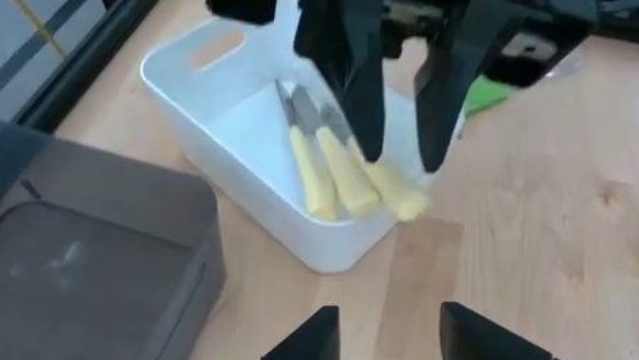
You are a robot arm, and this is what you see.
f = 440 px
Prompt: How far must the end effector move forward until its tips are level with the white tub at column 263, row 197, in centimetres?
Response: 17.3 cm

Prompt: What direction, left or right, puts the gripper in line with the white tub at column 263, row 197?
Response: left

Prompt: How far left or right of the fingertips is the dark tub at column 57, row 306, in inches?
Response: left: 7.9 in

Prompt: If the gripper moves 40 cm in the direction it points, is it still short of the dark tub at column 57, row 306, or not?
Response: no

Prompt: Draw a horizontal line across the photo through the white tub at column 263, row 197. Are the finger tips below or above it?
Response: below

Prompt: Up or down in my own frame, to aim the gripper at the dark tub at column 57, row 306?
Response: down

